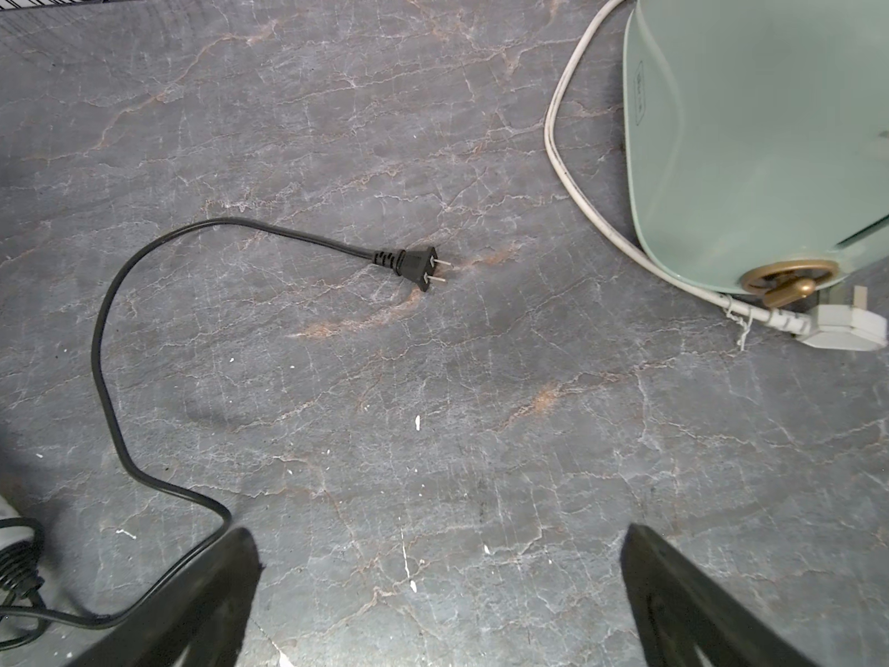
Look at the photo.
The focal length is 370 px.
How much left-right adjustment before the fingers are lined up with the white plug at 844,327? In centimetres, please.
My estimate is 22.6 cm to the right.
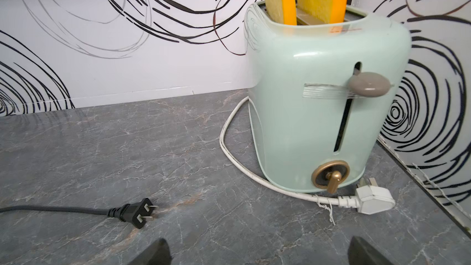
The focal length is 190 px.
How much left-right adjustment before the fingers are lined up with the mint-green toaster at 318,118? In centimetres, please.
My estimate is 4.6 cm to the right.
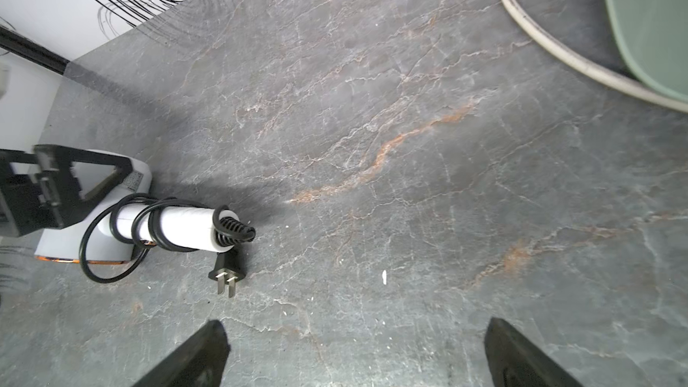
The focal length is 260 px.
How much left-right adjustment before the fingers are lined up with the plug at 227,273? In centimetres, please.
My estimate is 11.9 cm to the left.
